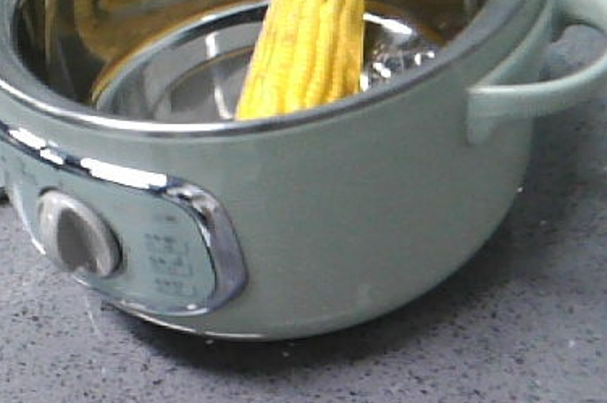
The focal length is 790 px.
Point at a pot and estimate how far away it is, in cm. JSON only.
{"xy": [294, 224], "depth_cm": 27.9}
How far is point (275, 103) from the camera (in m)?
0.32
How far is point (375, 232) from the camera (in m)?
0.29
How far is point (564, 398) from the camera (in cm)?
32.6
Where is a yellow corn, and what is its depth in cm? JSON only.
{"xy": [305, 63], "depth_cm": 33.1}
